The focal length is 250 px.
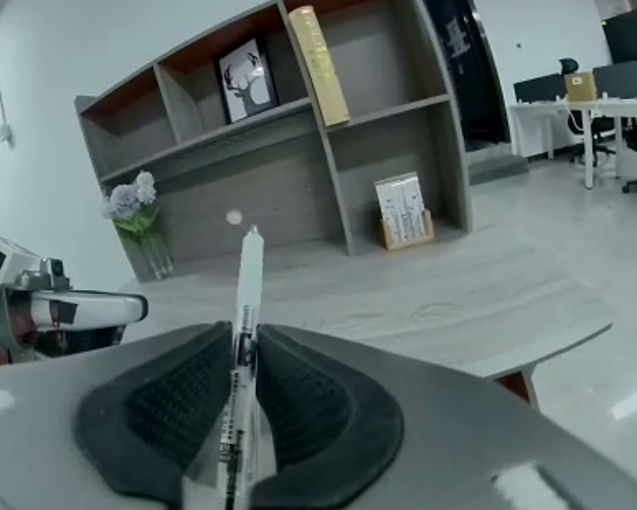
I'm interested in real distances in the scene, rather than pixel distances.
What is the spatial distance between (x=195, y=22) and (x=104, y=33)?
1.244 ft

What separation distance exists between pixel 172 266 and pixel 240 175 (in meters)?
0.35

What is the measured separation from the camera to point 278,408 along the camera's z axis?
0.10 metres

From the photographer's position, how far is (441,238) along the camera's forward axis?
536 millimetres

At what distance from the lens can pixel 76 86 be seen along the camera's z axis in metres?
0.48

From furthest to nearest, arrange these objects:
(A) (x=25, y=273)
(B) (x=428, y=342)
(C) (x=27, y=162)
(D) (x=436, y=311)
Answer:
(C) (x=27, y=162) > (D) (x=436, y=311) > (B) (x=428, y=342) > (A) (x=25, y=273)

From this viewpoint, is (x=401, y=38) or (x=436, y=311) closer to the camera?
(x=436, y=311)

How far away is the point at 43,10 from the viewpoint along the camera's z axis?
294 millimetres

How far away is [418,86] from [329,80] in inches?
10.24

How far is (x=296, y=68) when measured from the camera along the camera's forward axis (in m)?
0.48

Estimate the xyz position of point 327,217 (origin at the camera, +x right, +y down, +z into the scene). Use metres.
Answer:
(0.026, -0.098, 0.662)

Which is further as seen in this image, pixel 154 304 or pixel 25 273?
pixel 154 304

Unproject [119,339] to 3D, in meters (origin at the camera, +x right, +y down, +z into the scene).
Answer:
(-0.195, 0.098, 0.205)

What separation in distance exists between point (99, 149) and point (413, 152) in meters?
0.86

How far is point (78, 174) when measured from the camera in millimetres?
654

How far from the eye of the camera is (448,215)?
0.62m

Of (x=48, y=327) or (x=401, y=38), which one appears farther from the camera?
(x=401, y=38)

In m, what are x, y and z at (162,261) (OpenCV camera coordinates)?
(-0.447, 0.035, 0.640)

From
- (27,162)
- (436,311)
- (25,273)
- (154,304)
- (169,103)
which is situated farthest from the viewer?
(27,162)

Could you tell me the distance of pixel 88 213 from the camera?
2.413 feet

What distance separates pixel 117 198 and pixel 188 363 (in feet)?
1.91

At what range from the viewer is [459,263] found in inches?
17.50

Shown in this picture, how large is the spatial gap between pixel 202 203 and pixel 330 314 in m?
0.50
